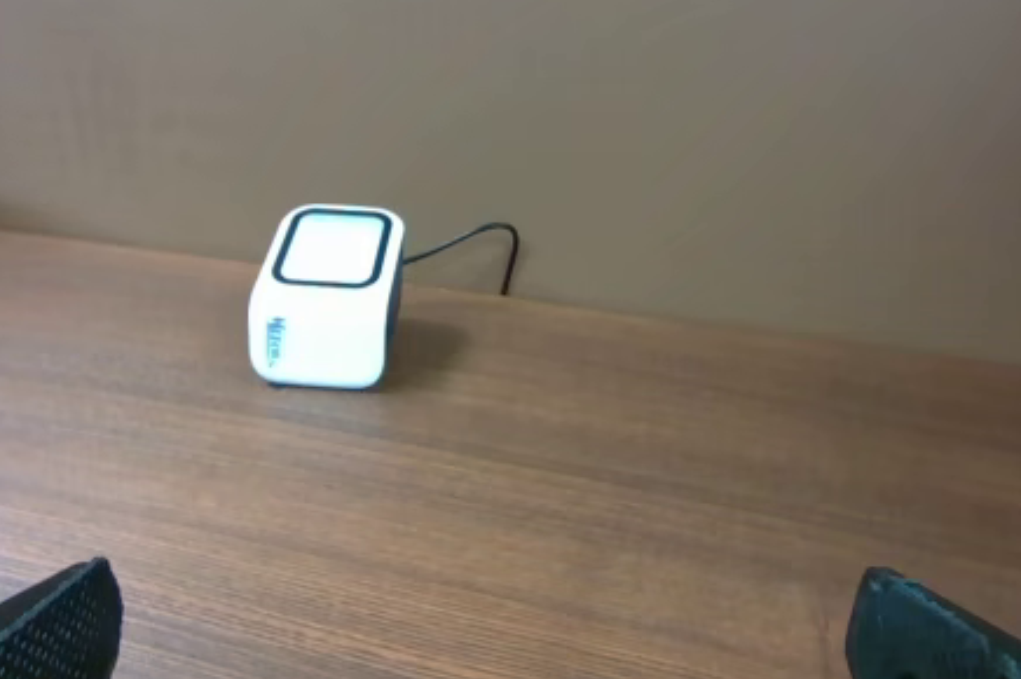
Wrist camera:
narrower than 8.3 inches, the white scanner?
yes

